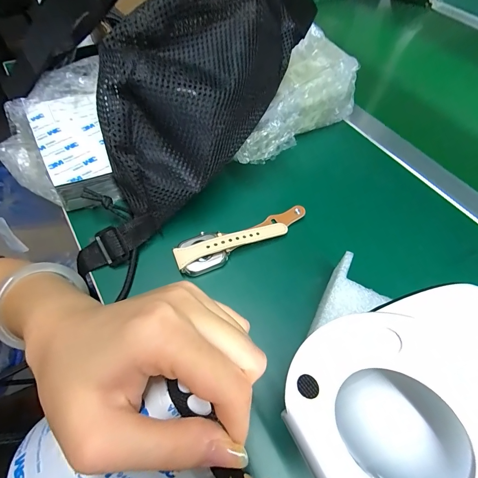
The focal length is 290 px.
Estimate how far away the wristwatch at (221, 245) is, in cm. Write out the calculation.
Edge pixels: (177, 266), (305, 210)
True size ≈ 12.8 cm
Size in the image = √((305 - 177)² + (266 - 210)²) = 140 px
Distance from the camera = focal length · true size / size in the image = 290 · 12.8 / 140 = 26.5 cm
